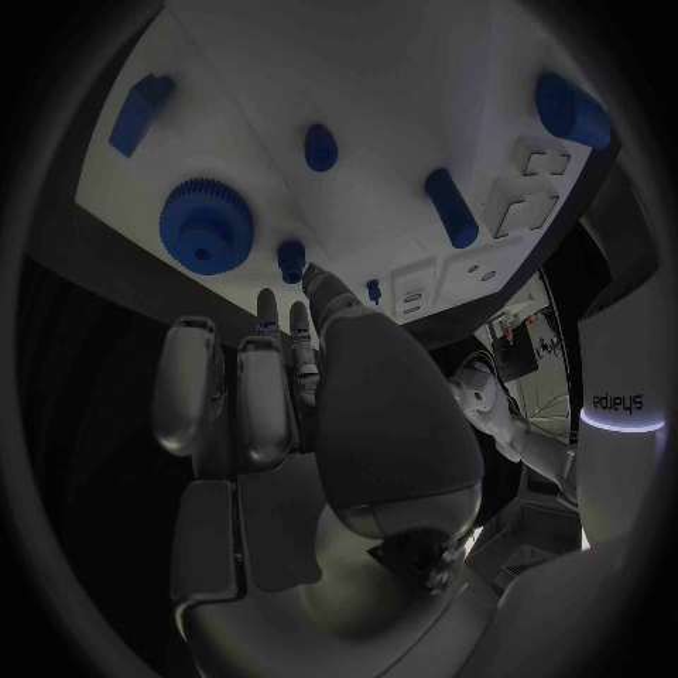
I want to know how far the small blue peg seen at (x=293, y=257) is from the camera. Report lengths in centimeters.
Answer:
The depth is 13.4cm.
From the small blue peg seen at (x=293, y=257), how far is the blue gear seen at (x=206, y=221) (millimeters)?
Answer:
approx 65mm
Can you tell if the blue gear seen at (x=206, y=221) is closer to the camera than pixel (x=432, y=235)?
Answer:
yes
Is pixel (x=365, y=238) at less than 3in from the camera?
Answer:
no
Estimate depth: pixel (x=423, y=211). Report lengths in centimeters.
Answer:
The camera is 10.9cm from pixel (x=423, y=211).
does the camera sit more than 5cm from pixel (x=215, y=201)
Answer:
yes
